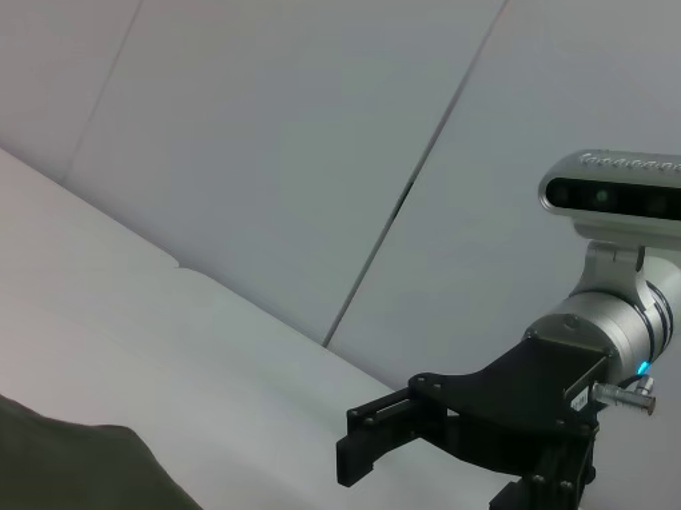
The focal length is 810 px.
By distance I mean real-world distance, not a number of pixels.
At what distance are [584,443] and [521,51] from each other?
0.556 m

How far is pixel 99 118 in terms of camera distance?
3.168ft

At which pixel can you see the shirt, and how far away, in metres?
(48, 497), 0.388 metres

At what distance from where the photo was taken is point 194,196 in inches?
36.80

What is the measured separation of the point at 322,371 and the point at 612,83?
40.1cm

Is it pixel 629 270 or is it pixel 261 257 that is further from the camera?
pixel 261 257

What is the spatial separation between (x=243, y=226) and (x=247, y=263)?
0.043 metres

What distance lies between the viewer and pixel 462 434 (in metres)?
0.390

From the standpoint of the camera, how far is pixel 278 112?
903mm

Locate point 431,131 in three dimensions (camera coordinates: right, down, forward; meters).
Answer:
(0.096, -0.130, 0.858)

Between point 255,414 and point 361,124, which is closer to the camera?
point 255,414

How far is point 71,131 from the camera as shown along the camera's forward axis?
97.7 centimetres

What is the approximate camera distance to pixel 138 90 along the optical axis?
950 mm

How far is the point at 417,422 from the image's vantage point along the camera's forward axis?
412 millimetres

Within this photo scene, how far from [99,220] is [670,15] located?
62.8 centimetres

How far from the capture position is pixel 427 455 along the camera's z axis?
716 millimetres

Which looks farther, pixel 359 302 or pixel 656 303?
pixel 359 302

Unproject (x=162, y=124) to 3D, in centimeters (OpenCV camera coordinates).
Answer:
(-20.6, -15.0, 94.3)
